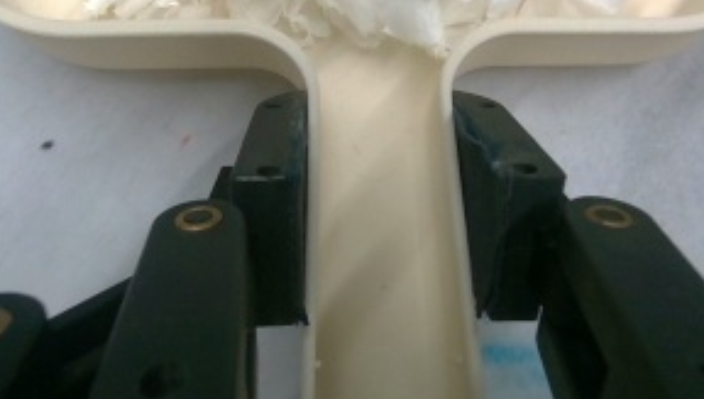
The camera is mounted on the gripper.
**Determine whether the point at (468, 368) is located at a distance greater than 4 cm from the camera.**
Yes

